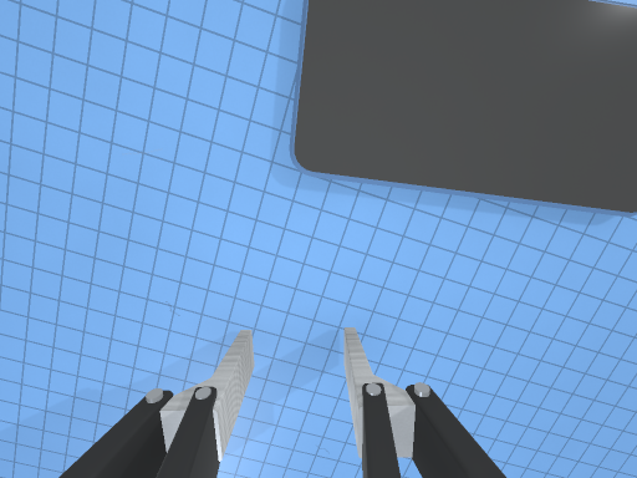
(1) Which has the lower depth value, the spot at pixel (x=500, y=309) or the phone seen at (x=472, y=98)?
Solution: Going with the phone seen at (x=472, y=98).
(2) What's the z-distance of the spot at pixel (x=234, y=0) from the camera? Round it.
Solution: It's about 10 centimeters away.
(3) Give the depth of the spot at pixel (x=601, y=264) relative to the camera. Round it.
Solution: That's 13 centimeters.
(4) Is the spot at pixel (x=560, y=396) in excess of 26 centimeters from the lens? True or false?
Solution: False
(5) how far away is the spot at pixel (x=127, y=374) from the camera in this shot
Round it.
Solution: It's about 14 centimeters away.
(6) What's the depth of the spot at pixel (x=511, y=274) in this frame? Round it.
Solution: 13 centimeters.
